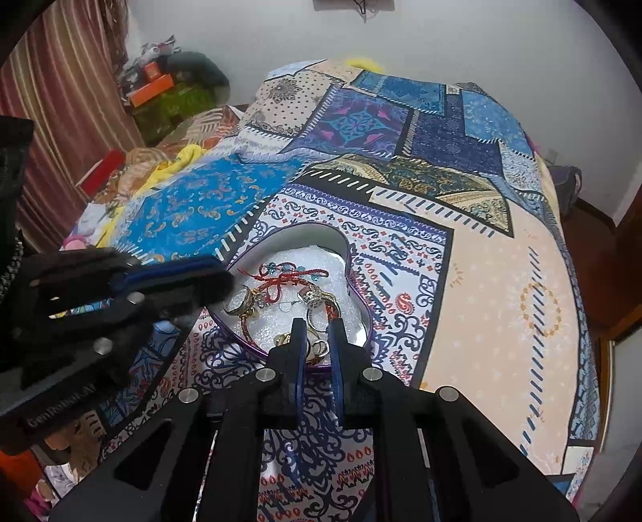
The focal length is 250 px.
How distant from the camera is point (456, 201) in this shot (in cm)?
22.0

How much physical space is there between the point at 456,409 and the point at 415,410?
13mm

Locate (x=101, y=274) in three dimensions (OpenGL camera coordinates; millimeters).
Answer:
(-103, -4, -89)

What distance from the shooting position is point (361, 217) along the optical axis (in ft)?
0.717

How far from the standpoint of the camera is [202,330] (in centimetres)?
17.5

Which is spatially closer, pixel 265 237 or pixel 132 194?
pixel 265 237

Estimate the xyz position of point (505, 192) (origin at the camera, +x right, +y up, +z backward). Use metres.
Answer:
(0.267, 0.101, -0.255)

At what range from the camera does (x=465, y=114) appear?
0.433 metres

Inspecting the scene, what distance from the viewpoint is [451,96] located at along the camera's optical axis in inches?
18.16

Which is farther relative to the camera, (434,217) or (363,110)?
(363,110)

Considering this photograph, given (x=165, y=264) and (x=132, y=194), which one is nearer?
(x=165, y=264)

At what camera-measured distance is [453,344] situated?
0.145m

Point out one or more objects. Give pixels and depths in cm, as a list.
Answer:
- patchwork bedspread [481, 281]: 17.1 cm

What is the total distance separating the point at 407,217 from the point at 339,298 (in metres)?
0.114

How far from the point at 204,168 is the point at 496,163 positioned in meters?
0.540

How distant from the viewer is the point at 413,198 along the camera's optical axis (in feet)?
0.732

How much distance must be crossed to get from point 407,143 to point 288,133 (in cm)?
23.3

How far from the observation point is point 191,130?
2.952ft
